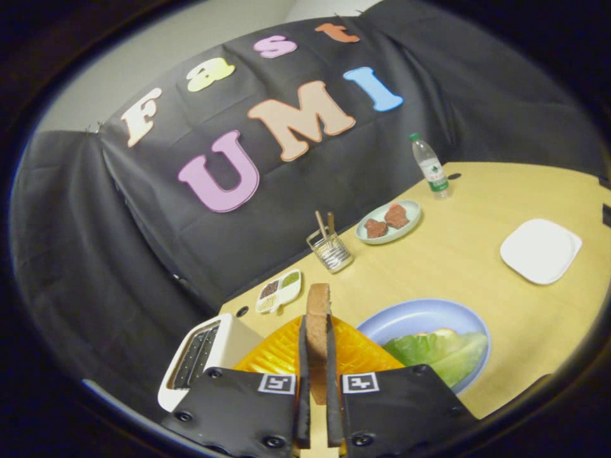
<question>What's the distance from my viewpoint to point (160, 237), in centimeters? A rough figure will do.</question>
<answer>77 cm</answer>
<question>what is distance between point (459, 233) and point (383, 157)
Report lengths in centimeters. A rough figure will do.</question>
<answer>60 cm</answer>
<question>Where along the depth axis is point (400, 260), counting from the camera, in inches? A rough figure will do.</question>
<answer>16 in</answer>
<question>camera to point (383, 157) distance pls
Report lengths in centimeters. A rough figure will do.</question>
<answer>82 cm</answer>
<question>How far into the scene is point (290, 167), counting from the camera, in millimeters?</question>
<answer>793 mm</answer>
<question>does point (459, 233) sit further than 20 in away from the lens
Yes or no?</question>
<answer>No</answer>
